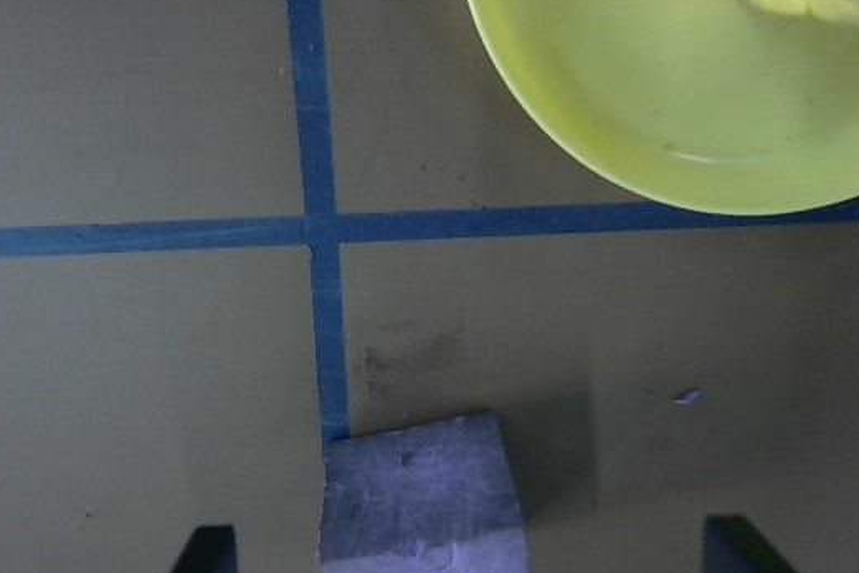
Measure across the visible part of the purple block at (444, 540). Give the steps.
True size ≈ 5.9 cm
Edges: (321, 559), (523, 529)
Size in pixels = √((523 − 321)² + (559 − 529)²) = 204 px
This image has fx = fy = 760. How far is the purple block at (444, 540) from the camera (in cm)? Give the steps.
Distance from the camera = focal length × true size / size in pixels = 760 × 5.9 / 204 = 22.0 cm
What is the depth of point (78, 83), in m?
0.223
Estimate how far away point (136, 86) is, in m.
0.224
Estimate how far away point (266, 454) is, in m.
0.275
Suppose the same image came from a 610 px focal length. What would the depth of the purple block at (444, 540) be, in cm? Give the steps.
Distance from the camera = focal length × true size / size in pixels = 610 × 5.9 / 204 = 17.6 cm
